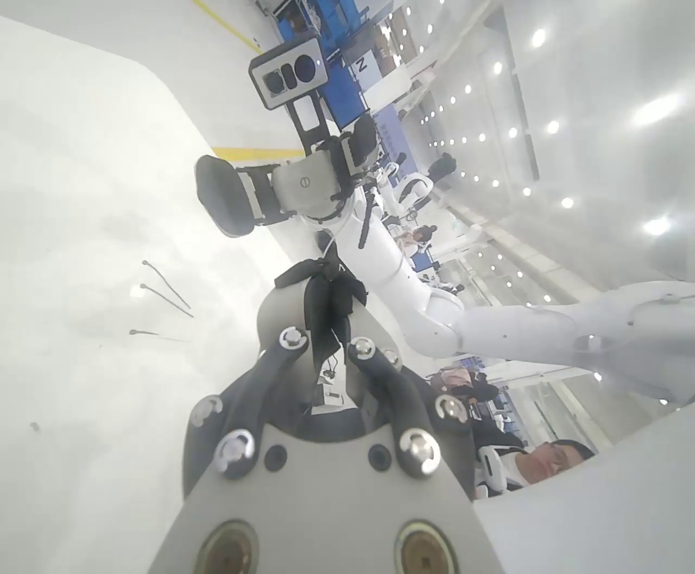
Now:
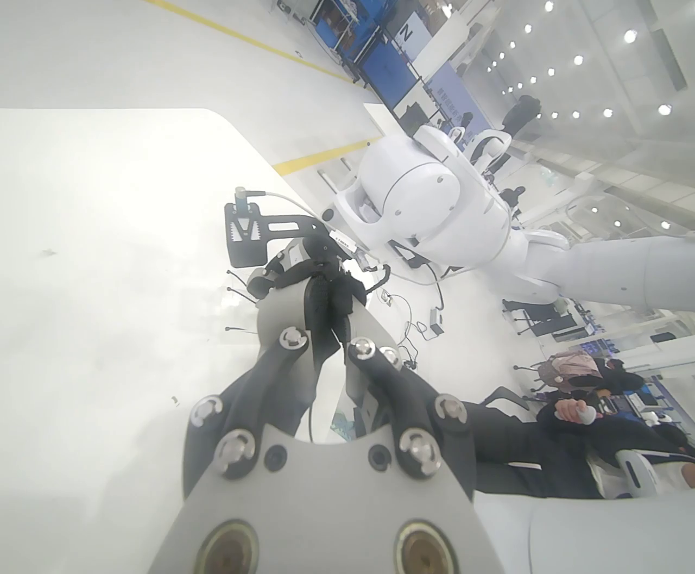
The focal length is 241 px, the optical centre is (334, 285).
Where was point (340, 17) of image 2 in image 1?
[304, 25]
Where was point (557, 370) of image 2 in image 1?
[443, 381]
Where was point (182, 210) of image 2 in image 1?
[87, 176]
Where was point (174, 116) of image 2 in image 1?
[93, 58]
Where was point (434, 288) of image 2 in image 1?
hidden
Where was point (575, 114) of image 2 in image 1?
[476, 178]
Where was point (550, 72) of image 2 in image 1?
[464, 139]
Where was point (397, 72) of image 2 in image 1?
[350, 96]
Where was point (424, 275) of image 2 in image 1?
hidden
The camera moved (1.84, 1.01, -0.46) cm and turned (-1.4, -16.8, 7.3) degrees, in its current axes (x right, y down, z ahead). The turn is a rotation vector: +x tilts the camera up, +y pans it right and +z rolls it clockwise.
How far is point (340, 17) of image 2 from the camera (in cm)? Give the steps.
In image 1: (304, 25)
Lens distortion: small
With the camera's turn undone = (304, 25) rotated by (1.4, 16.8, -7.3) degrees = (341, 17)
Disparity in x = 341 - 340 = 1 px, too small to triangulate
Estimated depth: about 464.3 cm
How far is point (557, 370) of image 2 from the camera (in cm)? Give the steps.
In image 1: (443, 381)
Lens distortion: small
With the camera's turn undone = (443, 381) rotated by (1.4, 16.8, -7.3) degrees = (557, 372)
Disparity in y = 372 - 370 = 2 px, too small to triangulate
Estimated depth: about 280.9 cm
